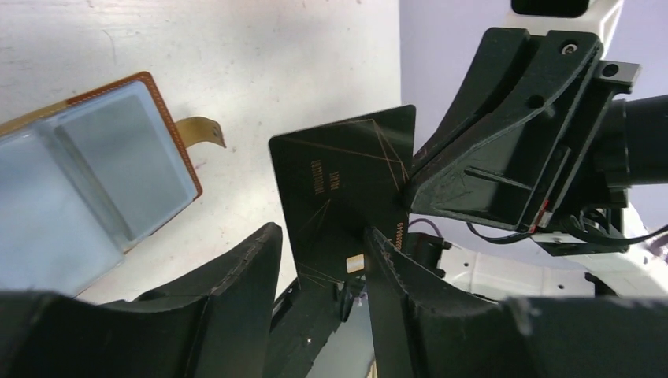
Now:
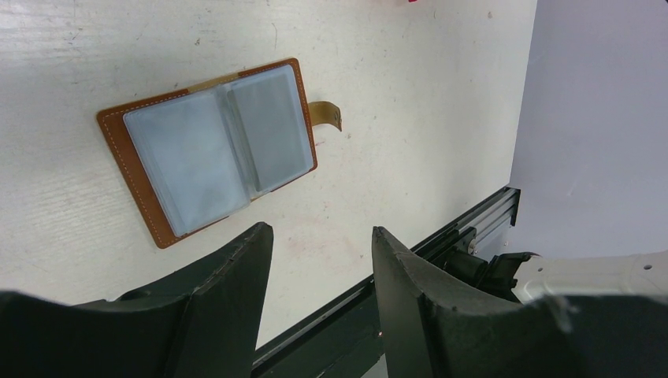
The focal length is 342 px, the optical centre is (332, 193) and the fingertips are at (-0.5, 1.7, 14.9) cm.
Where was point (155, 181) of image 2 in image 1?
out of view
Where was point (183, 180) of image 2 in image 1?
[9, 258]
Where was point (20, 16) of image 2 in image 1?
out of view
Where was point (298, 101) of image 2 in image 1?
[161, 124]
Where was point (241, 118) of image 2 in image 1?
[84, 159]
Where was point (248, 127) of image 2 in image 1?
[97, 168]
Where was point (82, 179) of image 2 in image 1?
out of view
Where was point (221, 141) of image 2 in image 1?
[63, 192]
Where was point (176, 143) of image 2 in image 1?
out of view
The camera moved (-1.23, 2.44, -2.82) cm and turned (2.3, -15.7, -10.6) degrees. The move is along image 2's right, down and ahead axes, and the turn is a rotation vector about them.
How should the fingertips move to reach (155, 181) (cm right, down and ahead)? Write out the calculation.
Same point in image 1: out of view, so can't triangulate
Depth by eye ≈ 23.3 cm
Right of the camera = (x - centre x) × depth / focal length = (155 - 332) × 23.3 / 342 = -12.1 cm
Down from the camera = (y - centre y) × depth / focal length = (181 - 193) × 23.3 / 342 = -0.8 cm
From the fingertips = (right, down, depth) - fingertips = (-12.1, -0.8, 23.3) - (-0.5, 1.7, 14.9) = (-11.6, -2.5, 8.4) cm
Between the fingers? no
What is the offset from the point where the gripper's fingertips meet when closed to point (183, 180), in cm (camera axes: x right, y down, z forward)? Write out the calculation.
Same point in image 1: (9, 258)
Lens distortion: small
With the camera's turn undone = (9, 258) rotated by (-2.3, 15.7, 10.6) degrees = (145, 217)
Shift in x = 145 - 183 = -38 px
Pixels from centre = 145 - 332 = -187 px
Depth = (focal length × move right - pixels from centre × move ahead) / shift = (342 × (-1.23) - (-187) × (-2.82)) / (-38) = (-420.66 - 527.34) / (-38) = -948 / (-38) = 24.9 cm
Right of the camera = (x - centre x) × depth / focal length = (183 - 332) × 24.9 / 342 = -10.8 cm
Down from the camera = (y - centre y) × depth / focal length = (180 - 193) × 24.9 / 342 = -0.9 cm
From the fingertips = (right, down, depth) - fingertips = (-10.8, -0.9, 24.9) - (-0.5, 1.7, 14.9) = (-10.3, -2.6, 10.0) cm
Between the fingers? no
